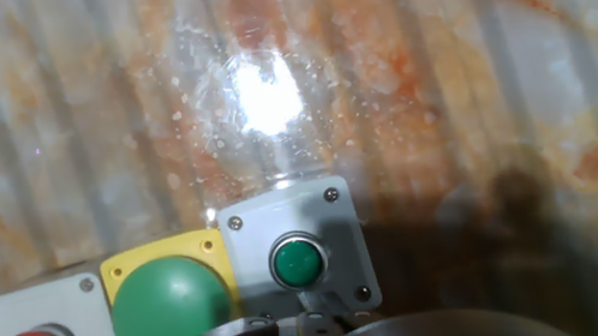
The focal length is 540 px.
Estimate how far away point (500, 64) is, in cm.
33.3
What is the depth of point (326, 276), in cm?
27.2
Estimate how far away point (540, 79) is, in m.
0.33
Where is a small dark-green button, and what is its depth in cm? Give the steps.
Position in the image: (297, 257)
Opposite edges: (274, 264), (322, 264)
Size in pixels = 322 - 274 = 48 px
Actual size ~ 2.4 cm
Depth = focal length * actual size / size in pixels = 540 * 2.4 / 48 = 27.0 cm
